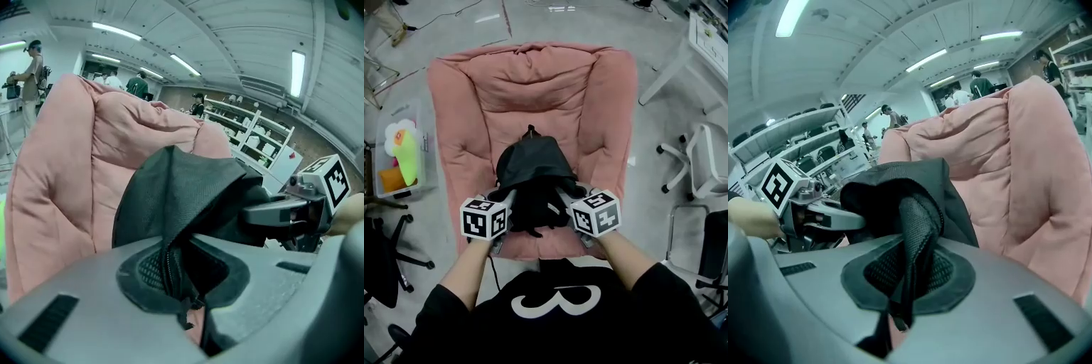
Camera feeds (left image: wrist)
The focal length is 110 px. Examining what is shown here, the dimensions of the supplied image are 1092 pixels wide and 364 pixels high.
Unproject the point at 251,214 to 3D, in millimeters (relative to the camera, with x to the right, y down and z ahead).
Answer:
(98, 46, 133)

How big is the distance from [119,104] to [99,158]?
16.2 cm

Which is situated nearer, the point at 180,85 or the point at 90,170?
the point at 90,170

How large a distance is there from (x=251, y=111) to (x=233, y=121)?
639 millimetres

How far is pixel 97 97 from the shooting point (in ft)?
0.665

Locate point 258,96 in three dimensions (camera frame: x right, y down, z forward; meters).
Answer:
(2.401, -2.626, 2.413)

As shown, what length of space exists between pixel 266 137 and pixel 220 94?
2.278m

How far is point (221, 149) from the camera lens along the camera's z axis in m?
0.425

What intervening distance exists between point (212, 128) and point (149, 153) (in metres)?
0.307

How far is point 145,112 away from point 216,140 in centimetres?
29.6

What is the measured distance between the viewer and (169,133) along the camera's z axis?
1.106 ft

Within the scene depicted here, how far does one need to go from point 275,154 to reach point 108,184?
3.434 meters

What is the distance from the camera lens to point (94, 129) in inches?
8.86

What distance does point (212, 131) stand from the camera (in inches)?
17.23

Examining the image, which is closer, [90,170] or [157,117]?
[90,170]

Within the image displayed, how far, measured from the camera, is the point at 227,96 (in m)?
2.953

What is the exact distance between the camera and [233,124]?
2.969 metres

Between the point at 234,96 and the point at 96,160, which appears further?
the point at 234,96

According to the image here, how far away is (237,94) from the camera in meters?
2.786

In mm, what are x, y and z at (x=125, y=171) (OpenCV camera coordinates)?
(-174, -32, 305)

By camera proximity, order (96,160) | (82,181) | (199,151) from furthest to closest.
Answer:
(199,151), (96,160), (82,181)

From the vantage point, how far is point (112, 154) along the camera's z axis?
0.873ft

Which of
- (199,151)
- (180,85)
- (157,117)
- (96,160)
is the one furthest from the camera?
(180,85)
